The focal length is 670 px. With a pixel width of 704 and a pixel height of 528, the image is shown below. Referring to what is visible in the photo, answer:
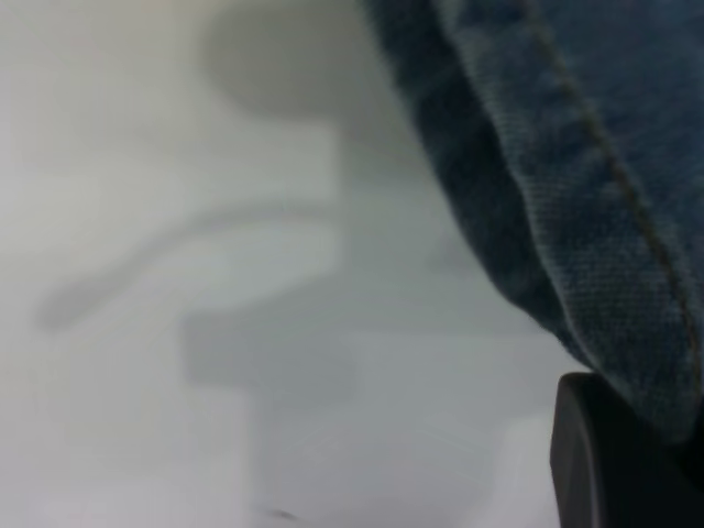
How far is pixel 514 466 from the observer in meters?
0.19

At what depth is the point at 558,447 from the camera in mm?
127

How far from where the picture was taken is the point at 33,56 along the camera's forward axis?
0.523 feet

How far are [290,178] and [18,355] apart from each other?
0.272 feet

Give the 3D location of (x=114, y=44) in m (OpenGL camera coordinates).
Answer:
(-0.057, 0.053, -0.159)

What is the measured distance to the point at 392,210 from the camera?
0.553 ft

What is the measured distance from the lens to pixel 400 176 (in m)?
0.17

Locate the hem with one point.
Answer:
[572, 186]

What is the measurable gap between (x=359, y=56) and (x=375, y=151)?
0.073 ft

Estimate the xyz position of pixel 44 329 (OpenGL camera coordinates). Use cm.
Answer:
(-7.9, -1.5, -17.1)

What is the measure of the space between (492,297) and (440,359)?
0.02 m

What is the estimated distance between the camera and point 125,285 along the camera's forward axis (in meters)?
0.17

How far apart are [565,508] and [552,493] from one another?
7.7 centimetres

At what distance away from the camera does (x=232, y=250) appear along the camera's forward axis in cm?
16.8

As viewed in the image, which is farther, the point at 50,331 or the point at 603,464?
the point at 50,331

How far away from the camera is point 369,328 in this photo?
0.577ft
